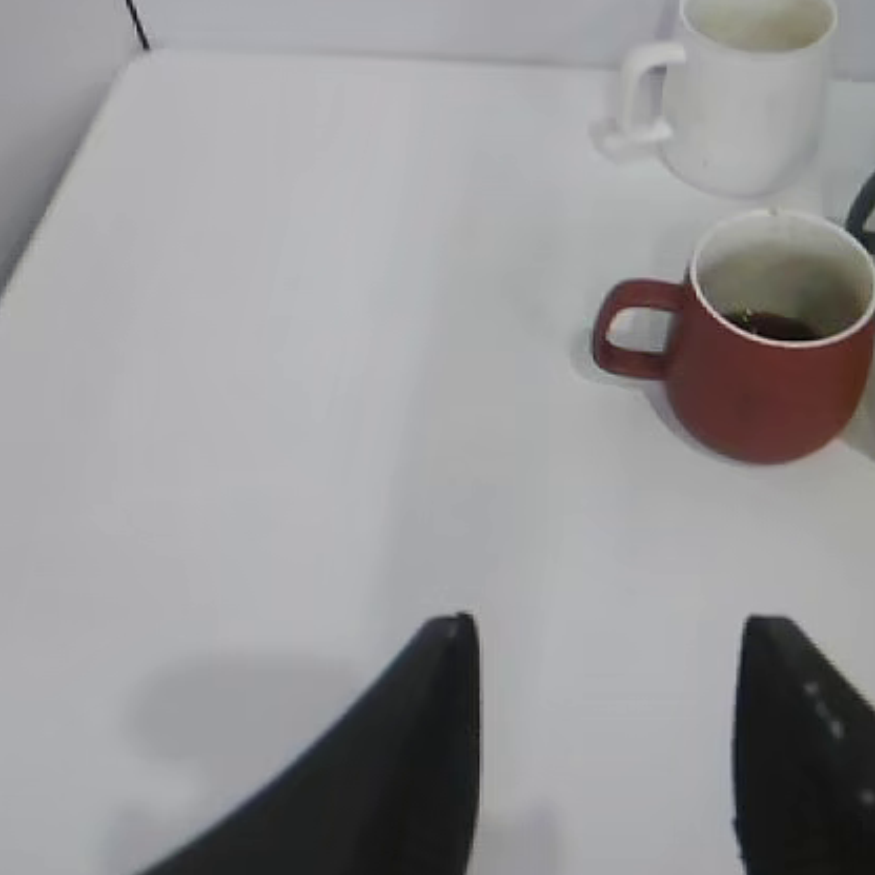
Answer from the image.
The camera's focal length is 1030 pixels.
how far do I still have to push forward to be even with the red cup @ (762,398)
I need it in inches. 11.7 inches
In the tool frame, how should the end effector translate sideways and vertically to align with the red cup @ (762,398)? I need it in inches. right 2.7 inches, down 2.8 inches
